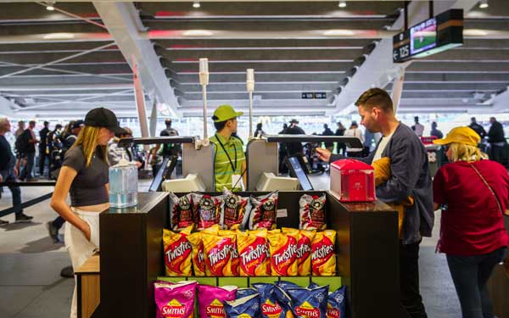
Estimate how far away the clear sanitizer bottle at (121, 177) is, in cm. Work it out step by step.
Opposite edges: (124, 153), (124, 208)
True size ≈ 21.1 cm
Apparent size = 208 - 153 = 55 px
Focal length ≈ 440 px
Distance from the camera = focal length × true size / apparent size = 440 × 21.1 / 55 = 168.8 cm
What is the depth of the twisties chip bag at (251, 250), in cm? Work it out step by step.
Opposite edges: (253, 230), (253, 276)
True size ≈ 17.7 cm
Apparent size = 276 - 230 = 46 px
Distance from the camera = focal length × true size / apparent size = 440 × 17.7 / 46 = 169.3 cm
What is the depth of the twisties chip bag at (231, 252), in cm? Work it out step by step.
Opposite edges: (227, 230), (231, 276)
True size ≈ 17.9 cm
Apparent size = √((231 - 227)² + (276 - 230)²) = 46 px
Distance from the camera = focal length × true size / apparent size = 440 × 17.9 / 46 = 171.2 cm
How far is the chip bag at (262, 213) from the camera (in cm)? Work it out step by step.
Opposite edges: (269, 192), (269, 229)
True size ≈ 16.8 cm
Apparent size = 229 - 192 = 37 px
Distance from the camera = focal length × true size / apparent size = 440 × 16.8 / 37 = 199.8 cm
